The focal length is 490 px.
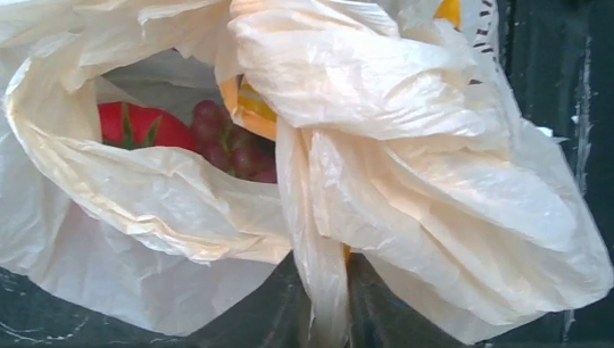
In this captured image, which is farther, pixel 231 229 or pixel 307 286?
pixel 231 229

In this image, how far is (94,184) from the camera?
0.526 feet

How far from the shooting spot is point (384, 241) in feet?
0.361

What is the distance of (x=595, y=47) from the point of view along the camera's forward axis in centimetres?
38.7

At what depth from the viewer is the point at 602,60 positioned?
38.6 cm

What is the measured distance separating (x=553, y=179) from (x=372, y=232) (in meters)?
0.046

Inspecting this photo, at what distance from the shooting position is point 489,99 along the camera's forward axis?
0.108 m

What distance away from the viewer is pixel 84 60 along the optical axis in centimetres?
14.1

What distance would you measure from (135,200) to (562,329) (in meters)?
0.333

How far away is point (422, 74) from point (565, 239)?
53mm

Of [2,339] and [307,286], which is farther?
[2,339]

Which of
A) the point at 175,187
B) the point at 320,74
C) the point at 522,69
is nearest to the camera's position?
the point at 320,74

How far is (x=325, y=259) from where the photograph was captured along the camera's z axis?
113 millimetres

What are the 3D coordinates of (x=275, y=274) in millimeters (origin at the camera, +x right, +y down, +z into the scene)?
(-7, 24, 118)

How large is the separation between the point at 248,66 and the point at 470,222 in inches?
2.46

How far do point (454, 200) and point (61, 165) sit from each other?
11.8cm

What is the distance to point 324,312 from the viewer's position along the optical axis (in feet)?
0.370

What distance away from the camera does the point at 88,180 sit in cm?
15.9

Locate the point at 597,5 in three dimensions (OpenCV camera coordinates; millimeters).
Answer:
(236, -137, 392)

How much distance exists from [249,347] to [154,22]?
0.291 feet

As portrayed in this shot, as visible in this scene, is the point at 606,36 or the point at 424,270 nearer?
the point at 424,270

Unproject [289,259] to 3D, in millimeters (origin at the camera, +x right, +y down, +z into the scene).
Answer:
(-4, 23, 130)

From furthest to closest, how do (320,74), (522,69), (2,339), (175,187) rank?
1. (522,69)
2. (2,339)
3. (175,187)
4. (320,74)
